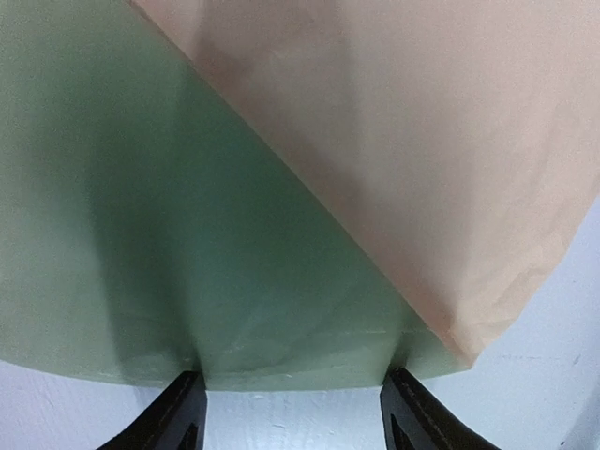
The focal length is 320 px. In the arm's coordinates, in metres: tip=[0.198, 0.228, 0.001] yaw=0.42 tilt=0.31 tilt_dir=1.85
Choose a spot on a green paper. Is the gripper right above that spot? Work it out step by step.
Green paper: at (165, 248)
Where the gripper would land: (299, 375)
Offset right in the image: about -0.039 m
Offset up in the image: about 0.045 m
Image right, in the arm's axes = (cos(yaw), sin(yaw)) = (cos(0.42), sin(0.42)) = (0.913, 0.408)
Image up, in the arm's axes = (-sin(yaw), cos(yaw)) = (-0.408, 0.913)
Move = offset right * image right + offset up * image up = -0.039 * (0.913, 0.408) + 0.045 * (-0.408, 0.913) = (-0.054, 0.025) m
New position = tip + move = (0.198, 0.228) + (-0.054, 0.025) = (0.144, 0.253) m
Distance to move = sqrt((-0.054)^2 + 0.025^2) = 0.060 m
Lined up (within 0.02 m)? 0.060 >= 0.02, so no
